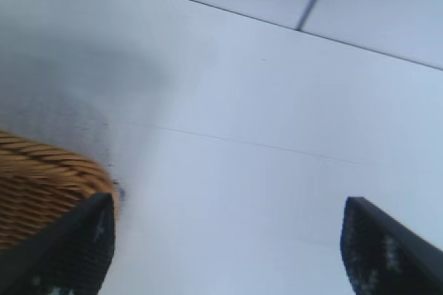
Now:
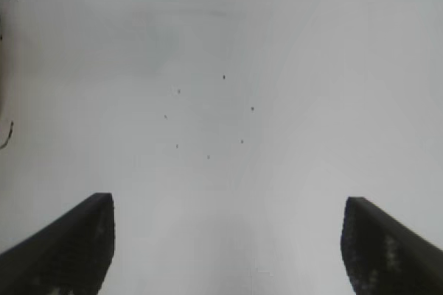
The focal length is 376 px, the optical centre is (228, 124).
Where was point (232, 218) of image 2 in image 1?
out of view
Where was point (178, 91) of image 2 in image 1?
out of view
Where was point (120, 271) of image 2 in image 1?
out of view
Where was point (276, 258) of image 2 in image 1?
out of view
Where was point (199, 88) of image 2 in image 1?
out of view
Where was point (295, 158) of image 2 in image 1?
out of view
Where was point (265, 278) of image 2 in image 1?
out of view
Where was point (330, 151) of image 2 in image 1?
out of view
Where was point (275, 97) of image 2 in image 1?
out of view
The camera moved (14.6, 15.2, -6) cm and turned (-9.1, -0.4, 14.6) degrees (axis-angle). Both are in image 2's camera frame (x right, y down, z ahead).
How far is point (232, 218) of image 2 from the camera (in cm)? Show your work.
Same point in image 1: out of view, so can't triangulate
Depth by eye ≈ 38.9 cm
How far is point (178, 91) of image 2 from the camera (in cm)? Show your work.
Same point in image 1: out of view, so can't triangulate
Depth by eye ≈ 38.4 cm
